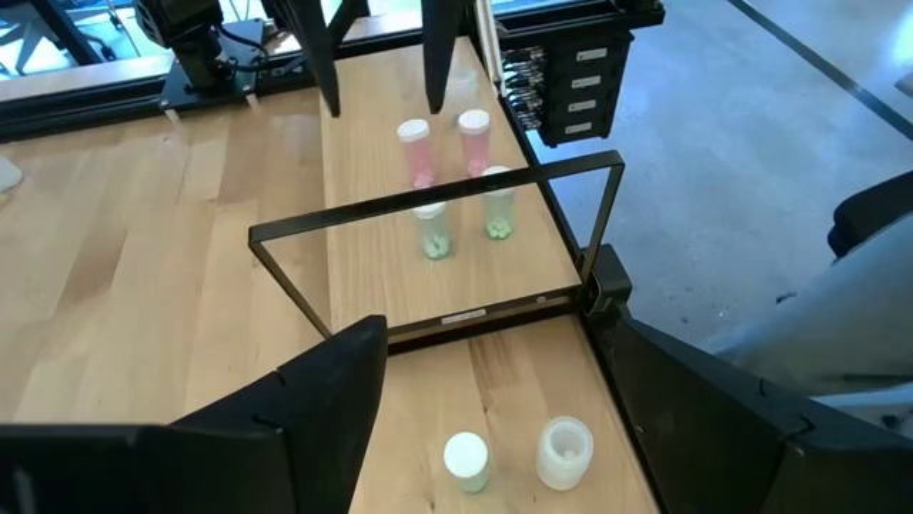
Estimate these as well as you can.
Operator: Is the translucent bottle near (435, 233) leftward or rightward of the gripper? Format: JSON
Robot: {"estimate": "left"}
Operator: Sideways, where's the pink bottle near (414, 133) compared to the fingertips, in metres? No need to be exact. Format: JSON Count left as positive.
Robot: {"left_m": 0.05}
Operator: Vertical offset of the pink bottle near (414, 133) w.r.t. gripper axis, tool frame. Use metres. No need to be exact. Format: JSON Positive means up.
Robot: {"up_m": 0.02}
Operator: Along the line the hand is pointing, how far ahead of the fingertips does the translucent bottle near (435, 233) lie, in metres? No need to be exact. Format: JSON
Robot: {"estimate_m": 0.29}
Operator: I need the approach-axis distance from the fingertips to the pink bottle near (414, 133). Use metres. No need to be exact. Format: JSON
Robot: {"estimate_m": 0.31}
